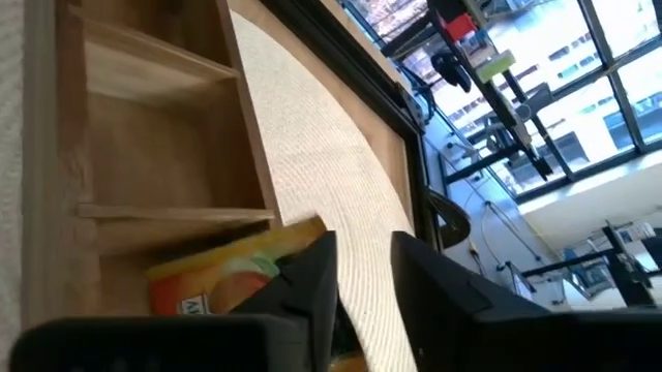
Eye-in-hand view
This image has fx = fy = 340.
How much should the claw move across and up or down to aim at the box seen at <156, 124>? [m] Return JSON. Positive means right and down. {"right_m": -0.102, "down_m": -0.026}
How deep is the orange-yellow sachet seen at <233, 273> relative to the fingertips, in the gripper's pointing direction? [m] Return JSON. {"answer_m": 0.014}
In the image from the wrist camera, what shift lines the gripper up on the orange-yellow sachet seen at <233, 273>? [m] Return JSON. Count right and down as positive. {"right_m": -0.051, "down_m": 0.021}
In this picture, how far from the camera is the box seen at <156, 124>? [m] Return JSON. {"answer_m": 0.169}
